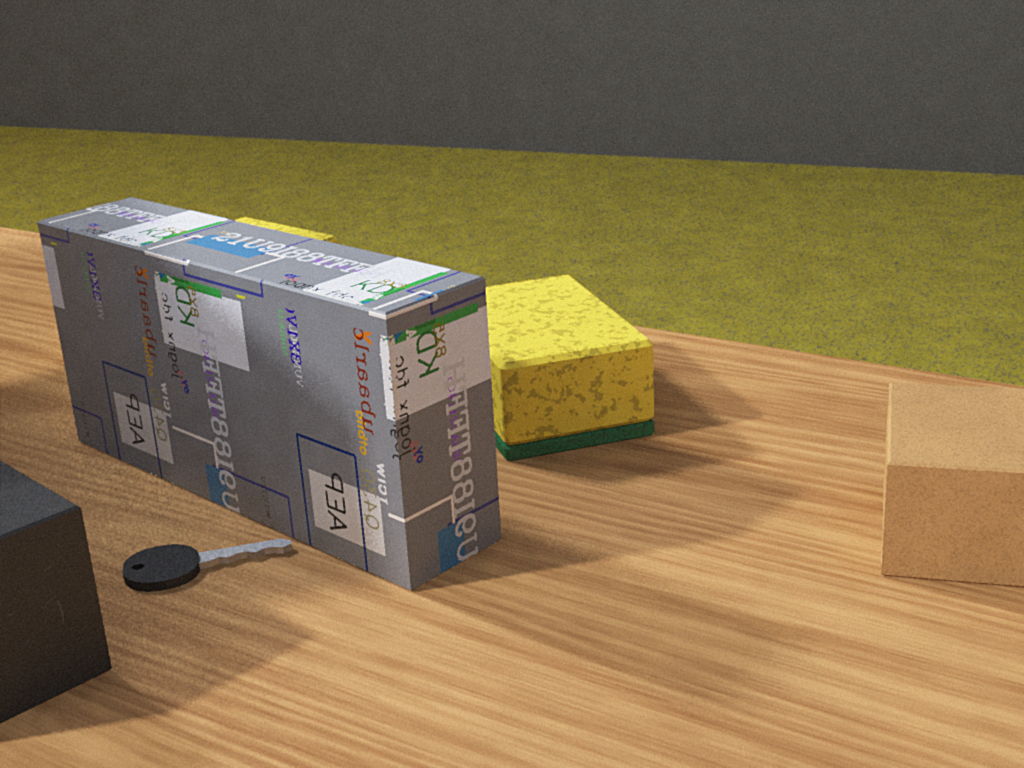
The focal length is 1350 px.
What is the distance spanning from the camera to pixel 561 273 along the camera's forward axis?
8.906 ft

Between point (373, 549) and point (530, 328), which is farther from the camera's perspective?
point (530, 328)

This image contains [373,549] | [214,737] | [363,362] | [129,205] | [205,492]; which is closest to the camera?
[214,737]

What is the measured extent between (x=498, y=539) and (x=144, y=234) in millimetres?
165

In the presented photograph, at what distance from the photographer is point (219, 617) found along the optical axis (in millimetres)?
404

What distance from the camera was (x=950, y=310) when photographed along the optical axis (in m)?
2.39

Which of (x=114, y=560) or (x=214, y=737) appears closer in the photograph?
(x=214, y=737)

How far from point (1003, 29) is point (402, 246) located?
149.8 cm

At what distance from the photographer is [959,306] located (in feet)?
7.90

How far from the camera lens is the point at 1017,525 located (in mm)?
389

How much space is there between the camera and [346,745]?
13.52 inches

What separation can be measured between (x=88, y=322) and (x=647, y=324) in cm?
195.2

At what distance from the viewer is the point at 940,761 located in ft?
1.07

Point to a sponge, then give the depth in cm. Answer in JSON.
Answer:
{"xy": [564, 370], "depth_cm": 48.8}

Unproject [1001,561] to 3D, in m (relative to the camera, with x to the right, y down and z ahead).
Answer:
(0.143, 0.052, 0.394)

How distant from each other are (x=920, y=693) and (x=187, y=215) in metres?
0.30

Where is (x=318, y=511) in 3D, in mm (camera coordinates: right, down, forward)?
(-62, 41, 432)

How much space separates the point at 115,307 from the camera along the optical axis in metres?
0.48
